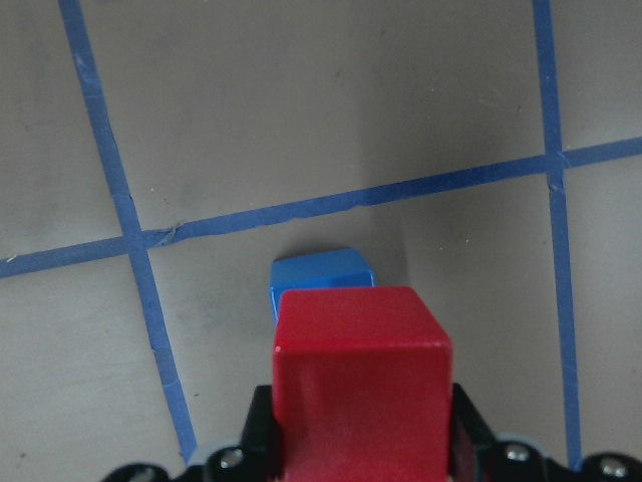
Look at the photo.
<question>The spot at pixel (478, 328) — depth? (in centimetres) Return JSON.</question>
<answer>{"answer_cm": 27.8}</answer>
<question>Distance, the spot at pixel (404, 251) to the spot at pixel (135, 141)? (in centimetres) Return JSON.</question>
<answer>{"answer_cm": 15.6}</answer>
<question>So which is further, the spot at pixel (135, 141) or the spot at pixel (299, 375)? Return JSON.</question>
<answer>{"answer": "spot at pixel (135, 141)"}</answer>
<question>What is the Euclidean distance between the spot at pixel (299, 375) and the spot at pixel (50, 118)? (in centimetres) Return JSON.</question>
<answer>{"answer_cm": 19.7}</answer>
